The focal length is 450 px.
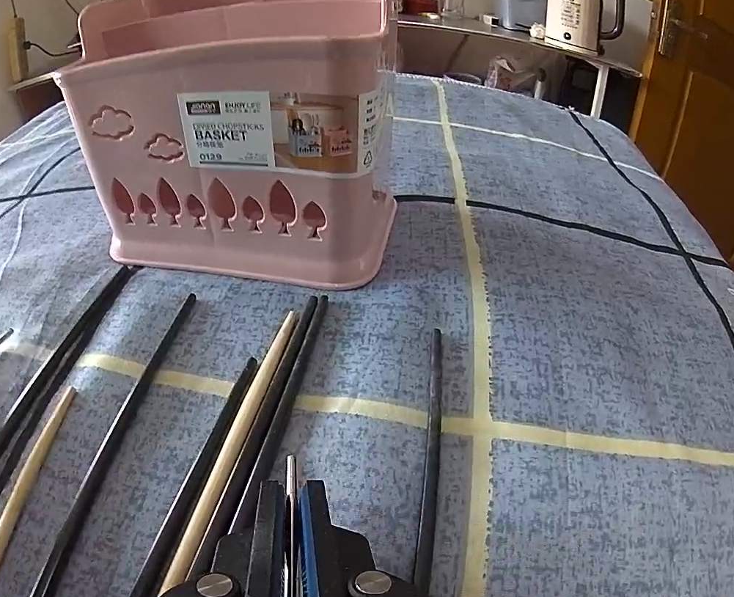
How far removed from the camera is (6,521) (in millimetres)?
102

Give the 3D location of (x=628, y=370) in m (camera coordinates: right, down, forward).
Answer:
(0.116, 0.025, 0.173)

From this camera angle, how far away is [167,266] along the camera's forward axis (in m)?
0.21

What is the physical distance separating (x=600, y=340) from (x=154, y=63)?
0.706ft

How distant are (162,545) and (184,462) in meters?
0.03

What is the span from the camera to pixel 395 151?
31.9 cm

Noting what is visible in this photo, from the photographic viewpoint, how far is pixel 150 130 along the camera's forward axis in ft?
0.55

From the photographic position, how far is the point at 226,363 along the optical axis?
0.17 m

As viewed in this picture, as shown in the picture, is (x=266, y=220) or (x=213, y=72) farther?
(x=266, y=220)

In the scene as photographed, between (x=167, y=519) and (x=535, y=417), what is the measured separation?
5.17 inches

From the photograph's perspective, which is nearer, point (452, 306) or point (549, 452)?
point (549, 452)

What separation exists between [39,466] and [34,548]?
1.26 inches

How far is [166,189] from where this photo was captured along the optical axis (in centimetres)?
18.8

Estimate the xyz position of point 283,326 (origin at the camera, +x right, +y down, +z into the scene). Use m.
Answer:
(-0.033, 0.011, 0.178)

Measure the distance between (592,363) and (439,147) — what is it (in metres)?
0.21

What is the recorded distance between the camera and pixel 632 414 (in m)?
0.15

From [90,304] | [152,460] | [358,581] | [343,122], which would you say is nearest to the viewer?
[358,581]

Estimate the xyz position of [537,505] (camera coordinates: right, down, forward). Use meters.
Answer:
(0.058, 0.063, 0.127)

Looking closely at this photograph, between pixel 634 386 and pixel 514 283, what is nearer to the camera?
pixel 634 386

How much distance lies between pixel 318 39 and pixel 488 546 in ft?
0.55

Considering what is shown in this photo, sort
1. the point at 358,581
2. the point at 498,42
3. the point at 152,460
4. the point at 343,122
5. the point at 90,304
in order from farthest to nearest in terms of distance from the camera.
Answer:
1. the point at 498,42
2. the point at 90,304
3. the point at 343,122
4. the point at 152,460
5. the point at 358,581

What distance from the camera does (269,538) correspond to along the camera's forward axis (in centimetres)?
7.7

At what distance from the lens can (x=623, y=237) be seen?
0.26 meters
